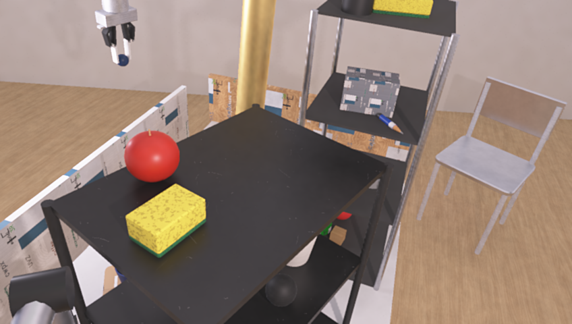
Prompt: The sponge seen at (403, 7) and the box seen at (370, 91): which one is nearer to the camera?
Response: The sponge

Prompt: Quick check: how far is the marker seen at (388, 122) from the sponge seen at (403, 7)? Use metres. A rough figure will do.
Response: Approximately 0.2 m

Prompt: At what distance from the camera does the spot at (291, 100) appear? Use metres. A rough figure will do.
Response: Approximately 1.6 m

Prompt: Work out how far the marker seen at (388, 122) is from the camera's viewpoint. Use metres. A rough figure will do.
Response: Approximately 0.9 m

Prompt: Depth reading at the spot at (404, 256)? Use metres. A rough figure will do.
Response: Approximately 2.3 m

